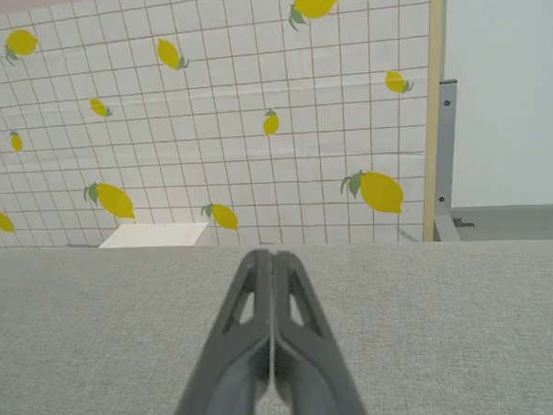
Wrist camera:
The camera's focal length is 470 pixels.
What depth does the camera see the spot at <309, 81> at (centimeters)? Its depth is about 86.0 cm.
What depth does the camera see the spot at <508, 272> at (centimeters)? Its depth is about 37.5 cm.
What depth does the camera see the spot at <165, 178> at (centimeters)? Its depth is about 100.4 cm.
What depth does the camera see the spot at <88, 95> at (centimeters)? Its depth is about 94.8 cm.
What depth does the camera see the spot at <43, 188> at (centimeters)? Its depth is about 107.3 cm.
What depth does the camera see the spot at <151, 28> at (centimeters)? Its depth is about 87.0 cm.
